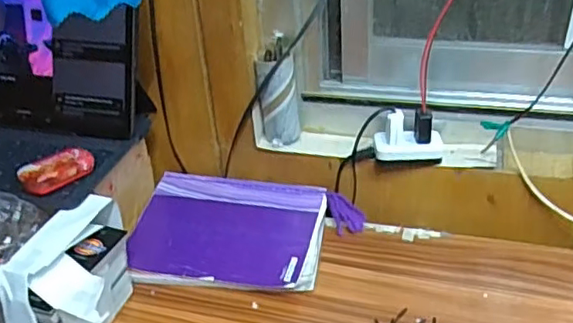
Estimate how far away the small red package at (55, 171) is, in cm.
58.3
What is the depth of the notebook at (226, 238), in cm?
65.5
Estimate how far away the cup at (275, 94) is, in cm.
67.3
